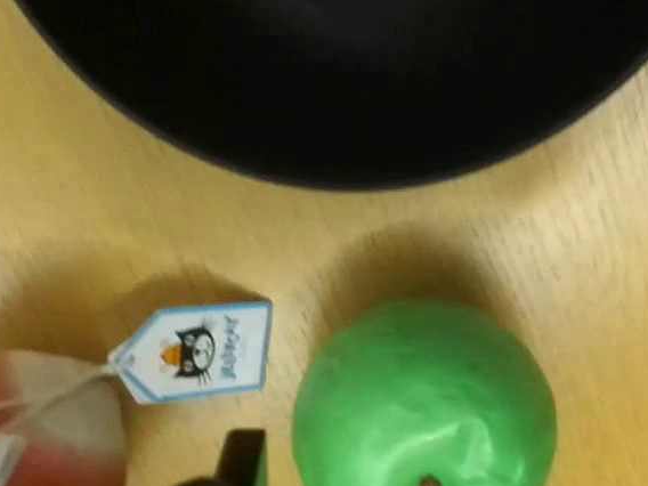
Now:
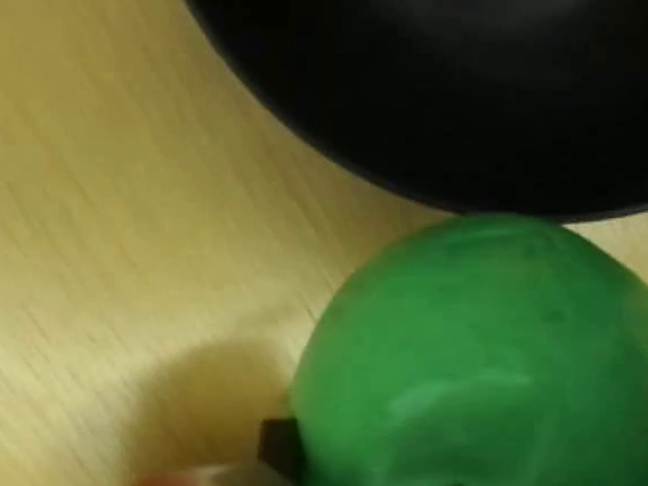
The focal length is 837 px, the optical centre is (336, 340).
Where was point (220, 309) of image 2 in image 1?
[63, 210]
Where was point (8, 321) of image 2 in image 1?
out of view
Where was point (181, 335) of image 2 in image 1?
[25, 230]
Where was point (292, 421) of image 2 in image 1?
on the gripper
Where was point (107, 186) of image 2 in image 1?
out of view
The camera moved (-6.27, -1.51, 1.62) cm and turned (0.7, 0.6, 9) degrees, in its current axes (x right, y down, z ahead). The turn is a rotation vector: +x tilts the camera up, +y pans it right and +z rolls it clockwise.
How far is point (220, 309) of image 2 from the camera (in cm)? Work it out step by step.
In image 1: (63, 210)
Lens distortion: small
Without the rotation = (63, 210) rotated by (-0.7, -0.6, -9) degrees = (37, 265)
Shift in x = 37 − 220 = -183 px
Pixels from centre = 37 − 336 = -299 px
Depth = (focal length × move right − pixels from centre × move ahead) / shift = (837 × (-6.27) − (-299) × 1.62) / (-183) = (-5247.99 − (-484.38)) / (-183) = -4763.61 / (-183) = 26.0 cm
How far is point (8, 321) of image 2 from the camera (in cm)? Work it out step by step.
In image 1: out of view, so can't triangulate
Depth by eye ≈ 26.1 cm
